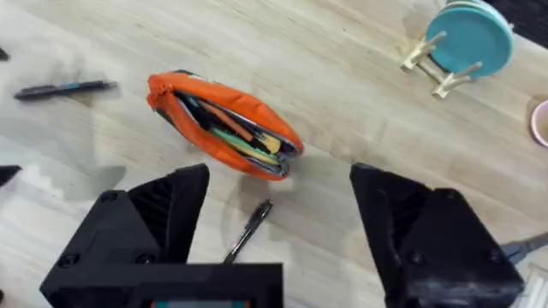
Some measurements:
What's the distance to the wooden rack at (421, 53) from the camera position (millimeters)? 479 millimeters
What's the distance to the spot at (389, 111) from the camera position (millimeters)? 497 millimeters
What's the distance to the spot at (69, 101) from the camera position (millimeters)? 474 millimeters
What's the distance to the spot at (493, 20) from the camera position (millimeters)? 389 millimeters
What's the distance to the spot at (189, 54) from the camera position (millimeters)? 488 millimeters
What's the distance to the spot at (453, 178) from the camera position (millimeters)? 495 millimeters
